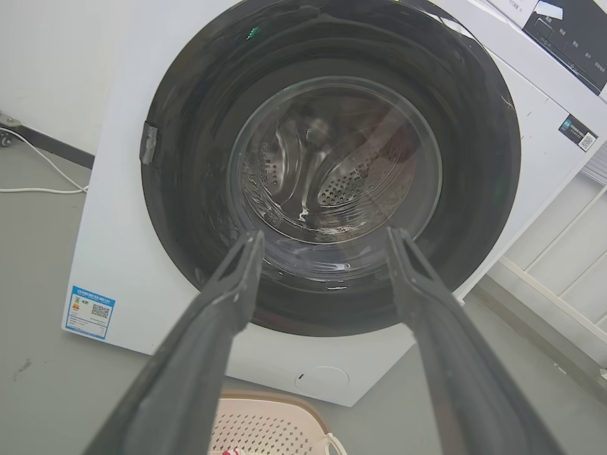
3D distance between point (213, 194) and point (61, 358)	0.426 metres.
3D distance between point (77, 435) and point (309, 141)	0.565 metres.
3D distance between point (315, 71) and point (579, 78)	0.345 metres.
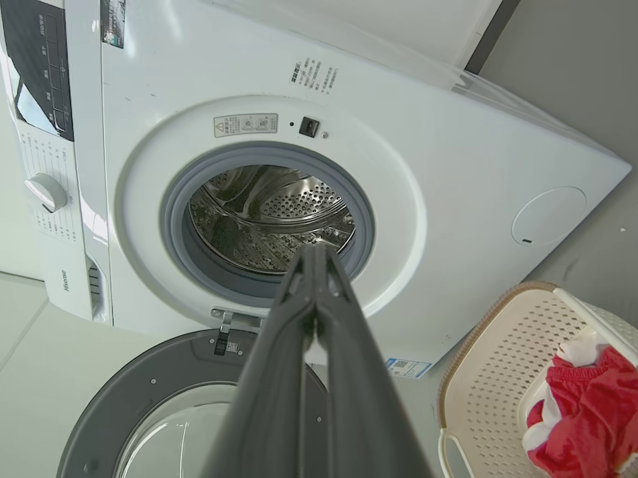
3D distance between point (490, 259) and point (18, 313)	1.618 metres.
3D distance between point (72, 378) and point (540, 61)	1.686 metres.
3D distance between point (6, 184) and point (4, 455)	0.854 metres.
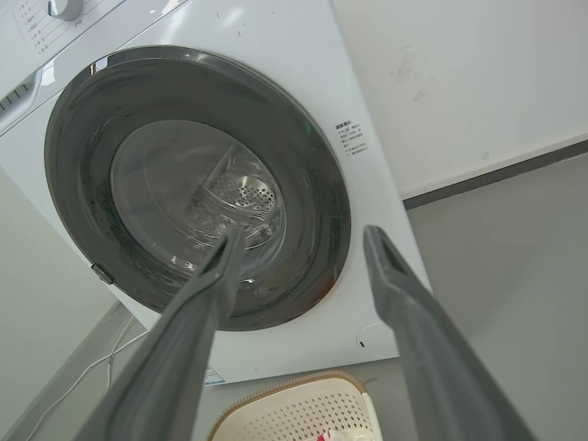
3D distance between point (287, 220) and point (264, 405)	0.359 metres.
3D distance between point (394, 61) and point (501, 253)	0.598 metres.
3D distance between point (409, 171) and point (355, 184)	0.664 metres.
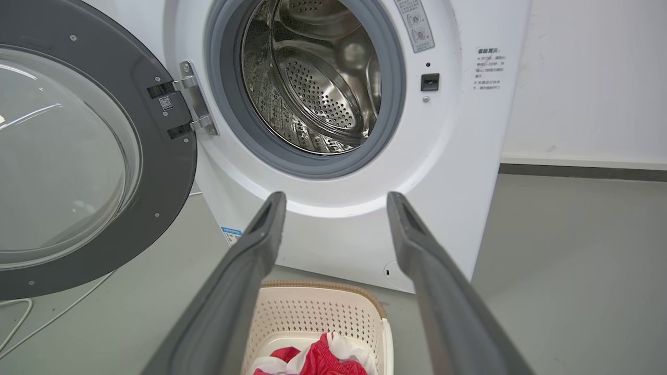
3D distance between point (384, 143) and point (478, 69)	0.161 metres.
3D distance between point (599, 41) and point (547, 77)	0.140 metres.
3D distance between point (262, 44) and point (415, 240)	0.788 metres.
